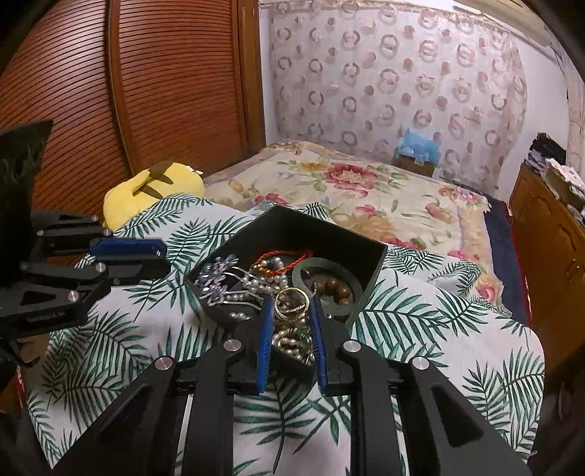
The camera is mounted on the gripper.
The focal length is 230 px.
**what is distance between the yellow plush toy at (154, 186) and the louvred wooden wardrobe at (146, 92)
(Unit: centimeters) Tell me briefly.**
They're about 45.4 cm apart.

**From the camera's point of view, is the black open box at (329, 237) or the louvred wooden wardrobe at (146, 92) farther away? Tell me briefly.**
The louvred wooden wardrobe, by depth.

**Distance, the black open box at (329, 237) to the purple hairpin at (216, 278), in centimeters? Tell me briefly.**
approx 11.3 cm

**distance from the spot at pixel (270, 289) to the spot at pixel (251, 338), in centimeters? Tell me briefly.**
It comes to 11.2 cm.

